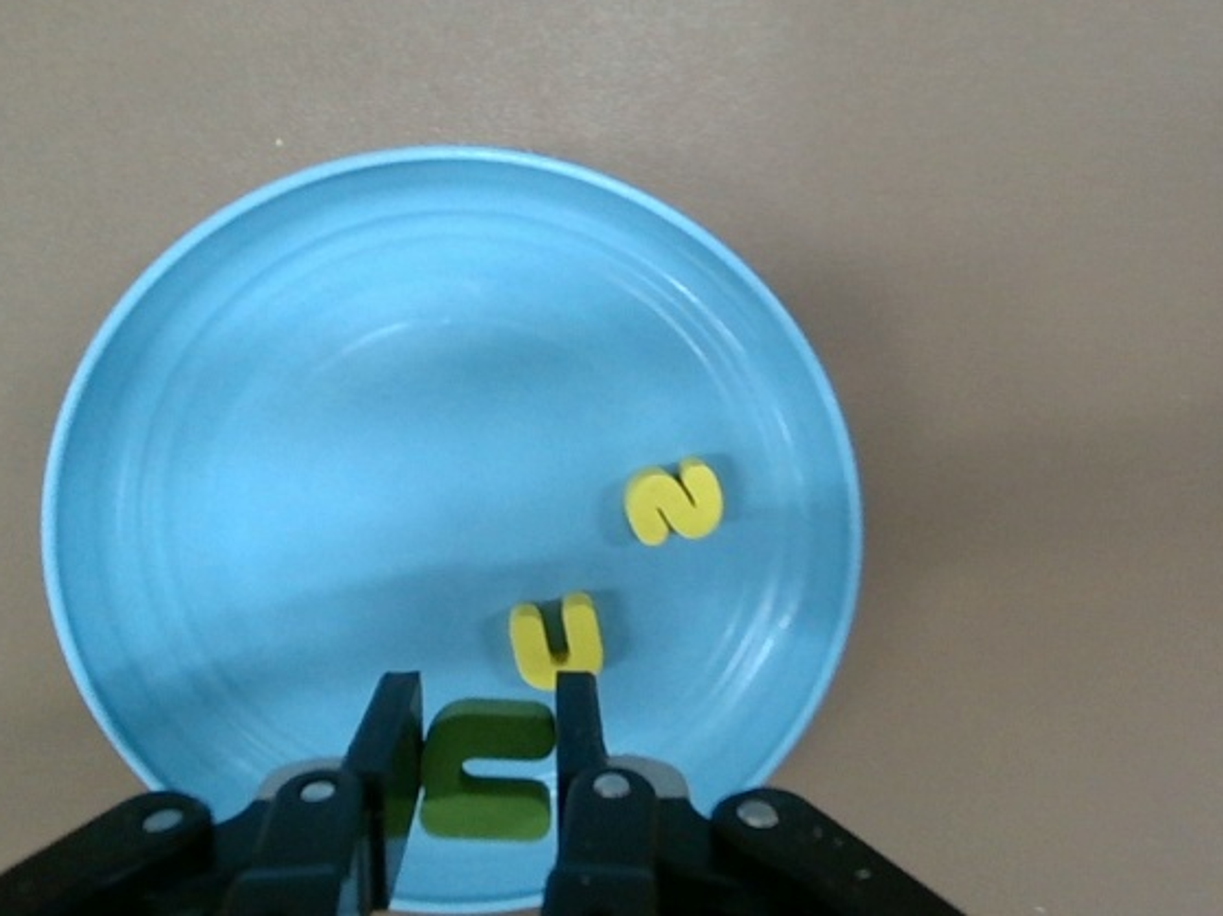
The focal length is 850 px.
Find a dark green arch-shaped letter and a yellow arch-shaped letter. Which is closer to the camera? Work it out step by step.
Dark green arch-shaped letter: pixel (487, 730), depth ≈ 14.3 cm
Yellow arch-shaped letter: pixel (559, 636), depth ≈ 23.0 cm
Comparison: 14.3 < 23.0
Answer: dark green arch-shaped letter
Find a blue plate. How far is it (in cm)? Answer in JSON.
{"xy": [314, 476], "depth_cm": 21.8}
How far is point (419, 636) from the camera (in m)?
0.228
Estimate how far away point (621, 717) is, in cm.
23.2
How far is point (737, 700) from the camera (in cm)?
22.4
